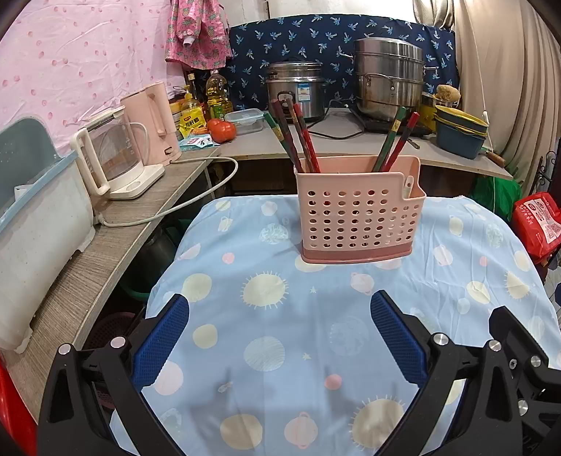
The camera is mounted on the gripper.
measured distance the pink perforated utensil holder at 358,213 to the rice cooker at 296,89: 68.0 centimetres.
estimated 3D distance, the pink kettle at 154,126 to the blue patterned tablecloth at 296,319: 57.6 centimetres.
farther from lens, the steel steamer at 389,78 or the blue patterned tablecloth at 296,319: The steel steamer.
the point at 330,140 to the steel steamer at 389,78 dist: 32.1 centimetres.
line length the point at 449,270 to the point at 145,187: 63.8 centimetres.
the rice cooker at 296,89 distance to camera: 73.6 centimetres.
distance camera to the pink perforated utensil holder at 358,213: 28.2 centimetres.
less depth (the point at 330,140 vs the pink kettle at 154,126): The pink kettle at 154,126.
